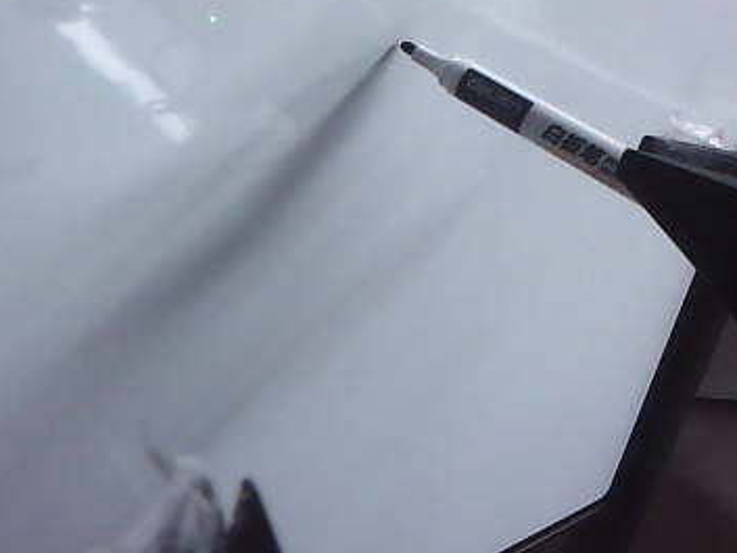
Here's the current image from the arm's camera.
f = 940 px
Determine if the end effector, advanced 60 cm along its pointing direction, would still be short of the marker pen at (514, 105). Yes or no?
No.
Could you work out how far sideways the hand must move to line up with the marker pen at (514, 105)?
My estimate is 7.9 cm right.
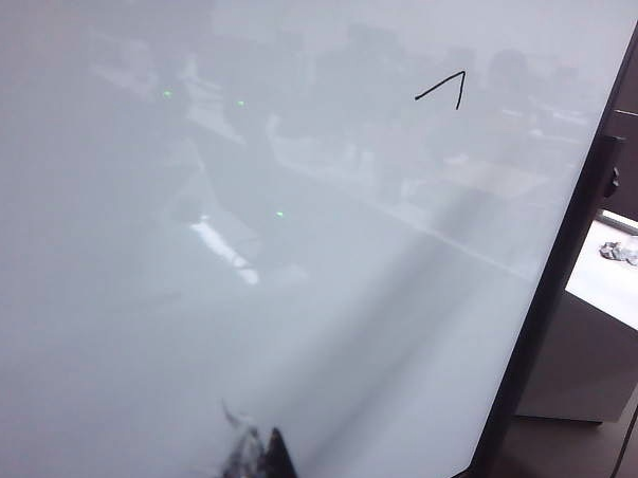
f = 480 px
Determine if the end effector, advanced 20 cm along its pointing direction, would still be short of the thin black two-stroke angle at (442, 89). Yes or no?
Yes.
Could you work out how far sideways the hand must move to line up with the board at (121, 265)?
My estimate is 9.9 cm left.
